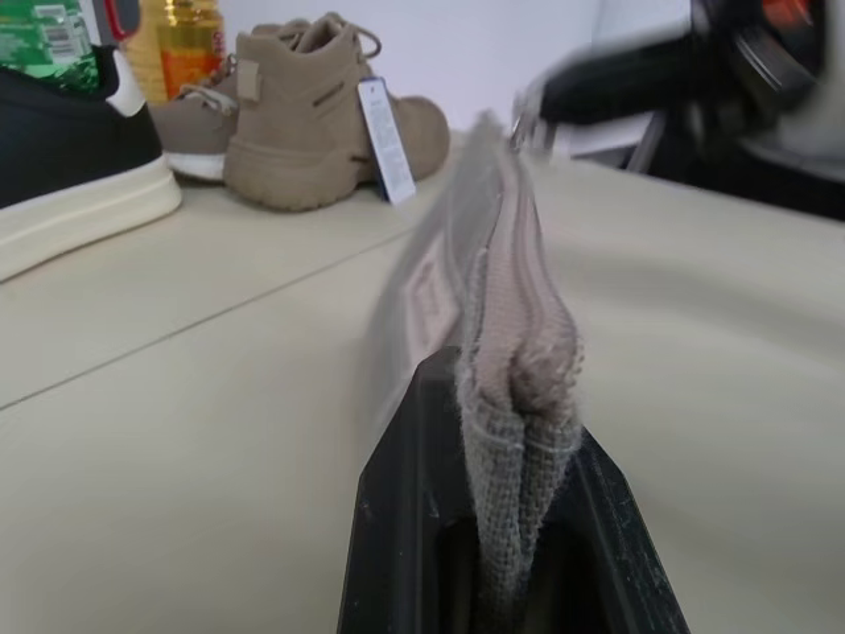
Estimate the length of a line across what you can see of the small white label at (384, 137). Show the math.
Real size: about 10.0 cm
Endpoints: (367, 80), (403, 200)
Apparent size = sqrt((403 - 367)^2 + (200 - 80)^2) = 125 px
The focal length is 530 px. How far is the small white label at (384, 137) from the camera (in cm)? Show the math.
Distance = focal length * real size / apparent size = 530 * 10.0 / 125 = 42.4 cm
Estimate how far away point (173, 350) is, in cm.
25.0
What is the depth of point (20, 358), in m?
0.23
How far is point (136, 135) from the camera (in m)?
0.35
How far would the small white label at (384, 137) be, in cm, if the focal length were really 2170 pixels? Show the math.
Distance = focal length * real size / apparent size = 2170 * 10.0 / 125 = 173.6 cm
